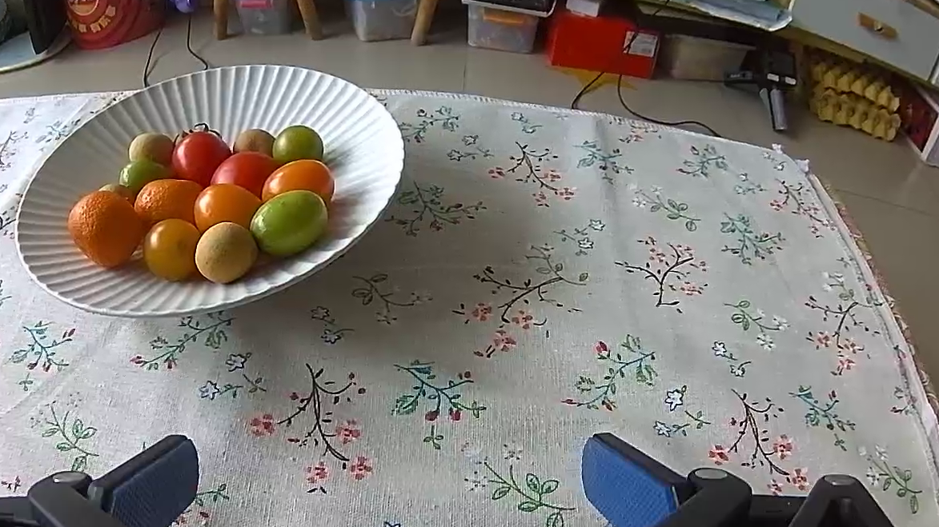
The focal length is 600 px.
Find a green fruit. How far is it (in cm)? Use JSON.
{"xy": [290, 221], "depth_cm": 24.9}
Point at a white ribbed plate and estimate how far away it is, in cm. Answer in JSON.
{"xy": [272, 98], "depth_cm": 35.3}
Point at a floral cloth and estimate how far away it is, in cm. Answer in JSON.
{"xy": [556, 279], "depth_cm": 30.1}
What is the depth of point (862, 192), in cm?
93.3
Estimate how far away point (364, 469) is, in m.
0.232
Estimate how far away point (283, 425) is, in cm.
24.3
